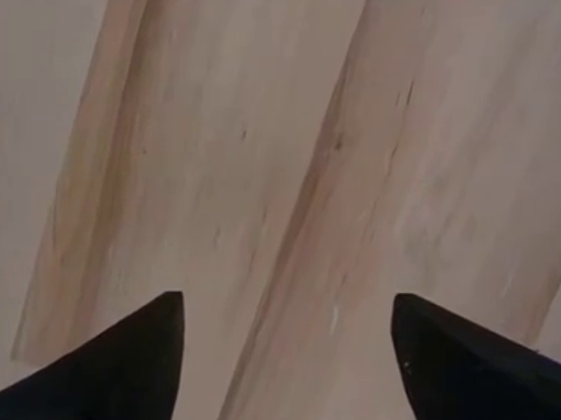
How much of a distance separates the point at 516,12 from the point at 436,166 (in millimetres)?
71

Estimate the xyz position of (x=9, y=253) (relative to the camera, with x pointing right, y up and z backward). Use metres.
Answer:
(-0.106, -0.017, -0.185)

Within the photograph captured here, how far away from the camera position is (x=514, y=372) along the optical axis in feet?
0.231

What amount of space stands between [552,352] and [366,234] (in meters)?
0.120

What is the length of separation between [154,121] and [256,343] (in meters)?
0.103

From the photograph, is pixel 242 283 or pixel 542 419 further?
pixel 242 283

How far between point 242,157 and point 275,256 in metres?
0.044

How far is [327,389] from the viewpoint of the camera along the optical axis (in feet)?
0.735

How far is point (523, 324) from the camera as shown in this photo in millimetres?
241

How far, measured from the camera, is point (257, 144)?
0.199 metres

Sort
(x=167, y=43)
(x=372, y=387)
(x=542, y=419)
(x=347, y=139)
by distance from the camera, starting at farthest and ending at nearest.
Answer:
(x=372, y=387)
(x=347, y=139)
(x=167, y=43)
(x=542, y=419)

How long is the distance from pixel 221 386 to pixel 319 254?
0.239 feet

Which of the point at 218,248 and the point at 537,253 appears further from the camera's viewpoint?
the point at 537,253

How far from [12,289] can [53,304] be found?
0.055 ft

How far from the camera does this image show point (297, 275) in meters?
0.212

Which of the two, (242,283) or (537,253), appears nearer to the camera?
(242,283)

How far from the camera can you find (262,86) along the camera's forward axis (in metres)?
0.196

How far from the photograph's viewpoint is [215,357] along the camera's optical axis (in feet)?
0.688

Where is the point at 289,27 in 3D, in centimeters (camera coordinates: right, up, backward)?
(0.3, 7.1, -19.5)

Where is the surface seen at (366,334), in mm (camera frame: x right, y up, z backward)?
(39, -57, -224)

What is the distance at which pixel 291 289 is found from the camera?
0.212 meters

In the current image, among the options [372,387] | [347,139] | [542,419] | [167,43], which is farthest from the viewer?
[372,387]

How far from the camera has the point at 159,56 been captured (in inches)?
7.32
